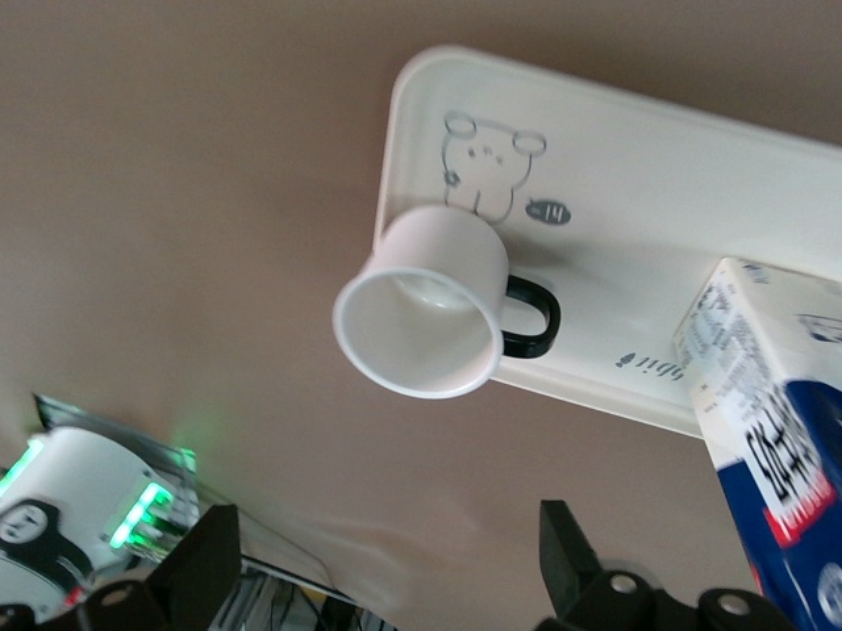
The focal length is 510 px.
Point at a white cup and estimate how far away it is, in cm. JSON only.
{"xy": [434, 309], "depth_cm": 37.6}
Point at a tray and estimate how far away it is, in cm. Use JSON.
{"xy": [619, 197], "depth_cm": 29.7}
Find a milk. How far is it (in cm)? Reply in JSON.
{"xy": [776, 421], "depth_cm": 22.8}
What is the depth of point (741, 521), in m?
0.240
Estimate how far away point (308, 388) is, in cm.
46.7
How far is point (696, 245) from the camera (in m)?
0.303
